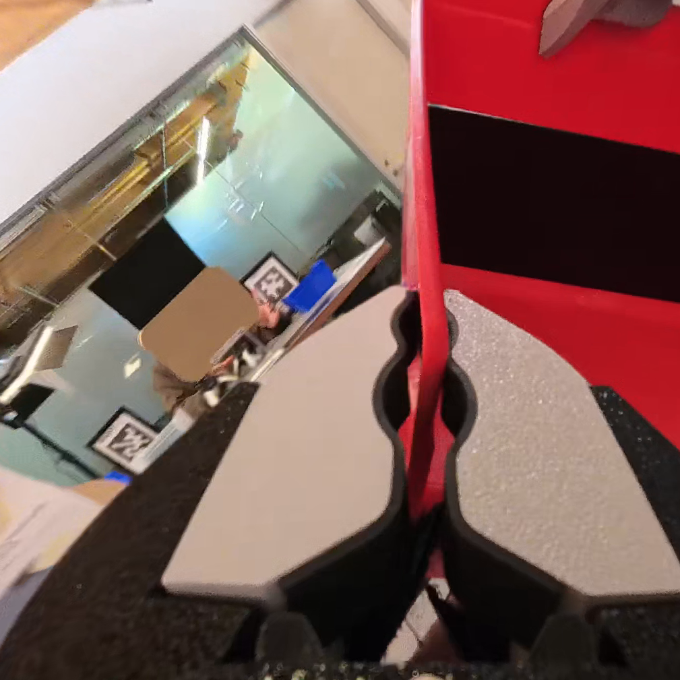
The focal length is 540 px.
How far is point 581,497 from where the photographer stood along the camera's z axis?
2.77 inches

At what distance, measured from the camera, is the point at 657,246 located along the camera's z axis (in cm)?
22.6

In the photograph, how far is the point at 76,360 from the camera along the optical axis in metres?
3.86

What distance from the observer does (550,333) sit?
0.763 feet

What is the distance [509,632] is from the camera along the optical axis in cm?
7.0

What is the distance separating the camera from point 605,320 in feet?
0.79

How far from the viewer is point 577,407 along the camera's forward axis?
8.5 cm

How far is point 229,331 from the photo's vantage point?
1866 millimetres

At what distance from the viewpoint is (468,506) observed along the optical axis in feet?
0.23
